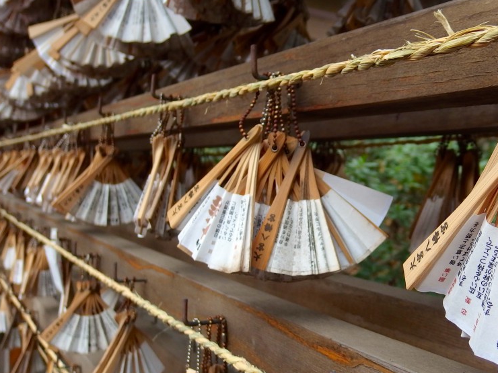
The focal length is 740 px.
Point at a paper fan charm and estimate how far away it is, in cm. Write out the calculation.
Pixel: (158, 181)
Edges: (145, 234), (167, 115)
Size in the image = sqrt((167 - 145)^2 + (234 - 115)^2) = 121 px
Physical size: about 8.9 cm
Depth = focal length * physical size / size in the image = 740 * 8.9 / 121 = 54.4 cm
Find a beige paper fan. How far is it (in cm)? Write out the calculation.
Pixel: (83, 323)
Edges: (59, 349), (103, 301)
Size in the image = sqrt((103 - 59)^2 + (349 - 301)^2) = 65 px
Physical size: about 6.2 cm
Depth = focal length * physical size / size in the image = 740 * 6.2 / 65 = 70.6 cm
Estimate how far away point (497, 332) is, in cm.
32.8
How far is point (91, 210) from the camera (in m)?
0.674
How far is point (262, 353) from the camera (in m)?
0.460
